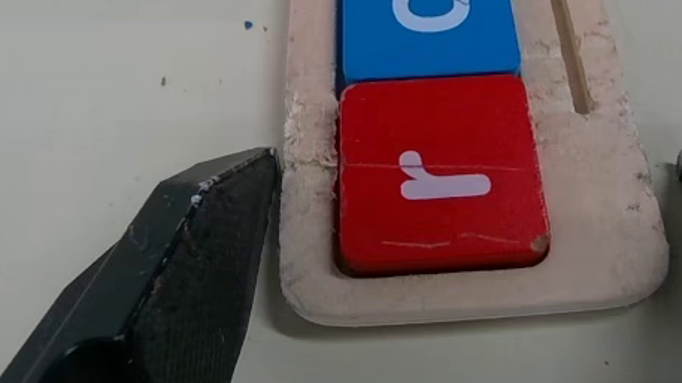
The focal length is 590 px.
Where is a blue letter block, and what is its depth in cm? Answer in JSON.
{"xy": [427, 9], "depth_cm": 10.6}
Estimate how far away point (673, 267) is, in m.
0.095
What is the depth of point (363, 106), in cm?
9.7
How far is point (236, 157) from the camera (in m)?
0.092
